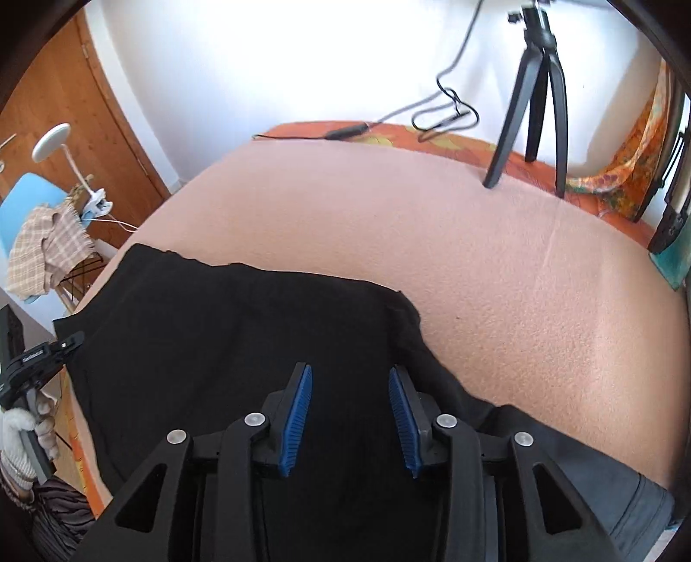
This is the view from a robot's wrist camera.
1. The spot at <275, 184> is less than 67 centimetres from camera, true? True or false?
true
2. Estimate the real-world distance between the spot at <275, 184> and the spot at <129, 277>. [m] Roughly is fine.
0.22 metres
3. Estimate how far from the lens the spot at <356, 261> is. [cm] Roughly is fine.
20 centimetres
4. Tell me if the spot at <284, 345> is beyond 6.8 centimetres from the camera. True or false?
true
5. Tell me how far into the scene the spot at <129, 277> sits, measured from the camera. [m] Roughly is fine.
0.25 metres
